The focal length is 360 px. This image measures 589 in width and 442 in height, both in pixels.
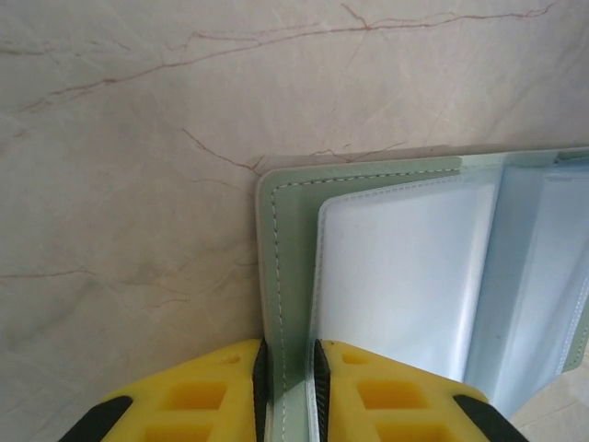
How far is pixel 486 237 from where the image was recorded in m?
0.114

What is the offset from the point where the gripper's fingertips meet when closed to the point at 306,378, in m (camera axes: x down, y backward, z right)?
(0.009, -0.008, 0.004)

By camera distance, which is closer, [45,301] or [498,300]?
[45,301]

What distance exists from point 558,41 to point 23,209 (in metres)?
0.141

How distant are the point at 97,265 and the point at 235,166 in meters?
0.033

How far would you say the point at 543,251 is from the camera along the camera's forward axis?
12.0 centimetres

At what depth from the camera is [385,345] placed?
4.18 inches

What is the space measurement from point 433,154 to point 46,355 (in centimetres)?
10.2

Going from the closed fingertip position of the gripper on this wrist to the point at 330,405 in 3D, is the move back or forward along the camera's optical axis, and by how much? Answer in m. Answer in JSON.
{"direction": "back", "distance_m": 0.026}

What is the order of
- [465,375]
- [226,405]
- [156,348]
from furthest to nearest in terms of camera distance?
1. [465,375]
2. [156,348]
3. [226,405]

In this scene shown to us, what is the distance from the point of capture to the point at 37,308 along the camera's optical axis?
0.222 ft

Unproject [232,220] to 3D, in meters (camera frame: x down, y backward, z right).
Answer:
(0.000, -0.079, -0.012)

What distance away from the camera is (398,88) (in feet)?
0.284

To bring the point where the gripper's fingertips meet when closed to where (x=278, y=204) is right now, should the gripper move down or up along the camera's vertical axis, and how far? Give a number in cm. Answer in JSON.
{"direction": "up", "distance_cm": 3.9}

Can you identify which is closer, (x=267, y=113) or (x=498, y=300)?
(x=267, y=113)

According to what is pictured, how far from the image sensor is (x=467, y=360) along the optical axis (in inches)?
5.32

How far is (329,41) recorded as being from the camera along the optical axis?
0.248 feet

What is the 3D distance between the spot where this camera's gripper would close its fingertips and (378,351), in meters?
0.028

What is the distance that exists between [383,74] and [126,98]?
56 mm

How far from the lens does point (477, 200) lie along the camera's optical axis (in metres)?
0.106

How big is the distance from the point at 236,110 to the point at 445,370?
11.4 centimetres

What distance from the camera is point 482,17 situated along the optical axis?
9.0 centimetres

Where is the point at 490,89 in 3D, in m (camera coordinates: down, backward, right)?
(-0.037, -0.099, 0.056)

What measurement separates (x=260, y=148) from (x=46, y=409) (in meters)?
0.070

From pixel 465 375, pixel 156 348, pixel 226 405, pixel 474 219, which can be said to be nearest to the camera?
pixel 226 405

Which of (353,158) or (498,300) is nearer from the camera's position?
(353,158)

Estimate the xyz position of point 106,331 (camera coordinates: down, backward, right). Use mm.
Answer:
(23, -75, -38)
